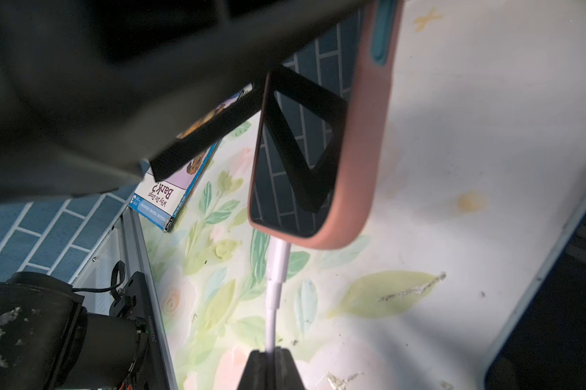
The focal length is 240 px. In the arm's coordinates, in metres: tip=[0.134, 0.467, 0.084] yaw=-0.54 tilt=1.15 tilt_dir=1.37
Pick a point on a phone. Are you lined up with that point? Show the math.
Phone: pixel (540, 383)
Going straight down, the gripper lands at: (338, 369)
Gap right in the image ~ 0.083 m
Gap up in the image ~ -0.008 m
Image right, in the arm's axes = (cos(yaw), sin(yaw)) = (cos(-0.54), sin(-0.54)) = (0.858, -0.514)
Image up, in the arm's axes = (-sin(yaw), cos(yaw)) = (0.514, 0.858)
Move = gap right * image right + gap up * image up = 0.083 * (0.858, -0.514) + (-0.008) * (0.514, 0.858) = (0.067, -0.050) m
Goal = tip + move = (0.134, 0.467) + (0.067, -0.050) = (0.201, 0.417) m
Length of the move = sqrt(0.067**2 + (-0.050)**2) = 0.084 m
Lined up (within 0.02 m)? 0.084 >= 0.02, so no
